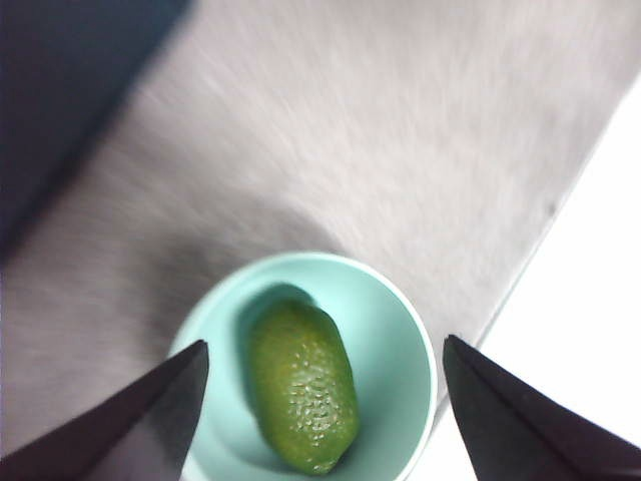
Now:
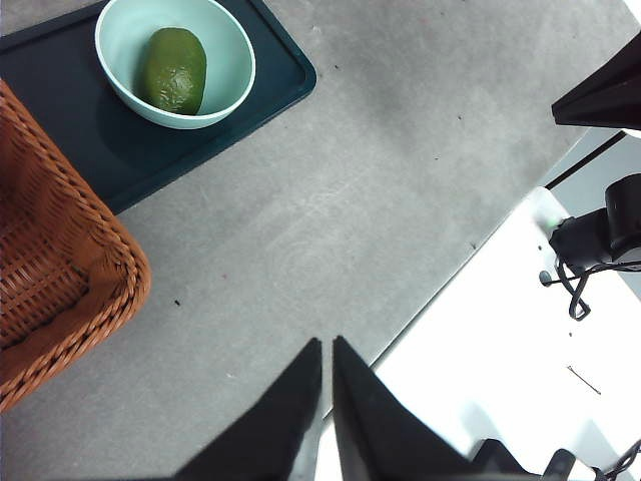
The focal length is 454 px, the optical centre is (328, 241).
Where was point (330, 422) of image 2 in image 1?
out of view
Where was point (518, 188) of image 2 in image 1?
[622, 74]
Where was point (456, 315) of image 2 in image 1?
[531, 342]
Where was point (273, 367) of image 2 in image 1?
out of view
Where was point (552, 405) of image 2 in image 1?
out of view
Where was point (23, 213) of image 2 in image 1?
out of view
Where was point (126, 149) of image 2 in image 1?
out of view
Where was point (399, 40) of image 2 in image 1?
out of view
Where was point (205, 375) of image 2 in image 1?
out of view
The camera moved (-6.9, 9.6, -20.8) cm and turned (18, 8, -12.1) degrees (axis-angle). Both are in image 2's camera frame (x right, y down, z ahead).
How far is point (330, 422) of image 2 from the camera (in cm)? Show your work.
Same point in image 1: out of view, so can't triangulate
Depth ≈ 38.9 cm
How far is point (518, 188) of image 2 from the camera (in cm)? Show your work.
Same point in image 1: (622, 74)
Lens distortion: small
With the camera's turn undone = (622, 74) rotated by (-18, -8, 12.1) degrees = (540, 280)
Parallax in y = 280 - 188 = 92 px
Pixels from centre = 280 - 241 = 39 px
Depth = (focal length × move down - pixels from centre × move ahead) / parallax = (454 × 9.6 - 39 × (-20.8)) / 92 = (4358.4 - (-811.2)) / 92 = 5169.6 / 92 = 56.2 cm
